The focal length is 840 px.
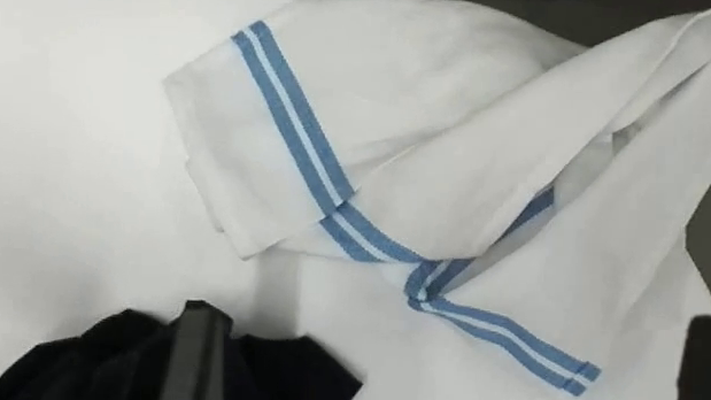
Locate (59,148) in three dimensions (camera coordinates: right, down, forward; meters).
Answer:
(-0.207, -0.036, 0.576)

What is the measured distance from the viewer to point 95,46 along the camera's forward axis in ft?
1.88

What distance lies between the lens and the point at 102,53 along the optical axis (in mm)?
573

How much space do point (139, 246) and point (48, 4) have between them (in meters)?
0.18

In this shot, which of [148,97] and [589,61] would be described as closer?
[589,61]

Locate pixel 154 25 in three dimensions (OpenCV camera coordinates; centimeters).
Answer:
(-13.7, -11.8, 57.1)

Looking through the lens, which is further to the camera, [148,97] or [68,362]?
[148,97]

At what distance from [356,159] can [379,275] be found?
0.09m

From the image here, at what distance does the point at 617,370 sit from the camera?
1.922 feet

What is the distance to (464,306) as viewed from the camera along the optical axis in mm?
521

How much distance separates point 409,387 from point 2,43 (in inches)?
14.56

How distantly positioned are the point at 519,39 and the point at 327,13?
0.12m

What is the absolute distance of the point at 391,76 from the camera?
1.826 ft

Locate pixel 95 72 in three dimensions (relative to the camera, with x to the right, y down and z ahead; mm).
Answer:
(-179, -87, 573)

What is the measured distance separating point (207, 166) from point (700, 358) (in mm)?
420

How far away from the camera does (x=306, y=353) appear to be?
0.56 m

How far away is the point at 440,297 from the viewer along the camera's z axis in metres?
0.53

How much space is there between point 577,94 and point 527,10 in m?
0.93

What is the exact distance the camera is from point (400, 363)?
0.58 m

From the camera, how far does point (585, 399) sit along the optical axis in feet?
1.93

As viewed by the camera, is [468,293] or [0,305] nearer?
[468,293]
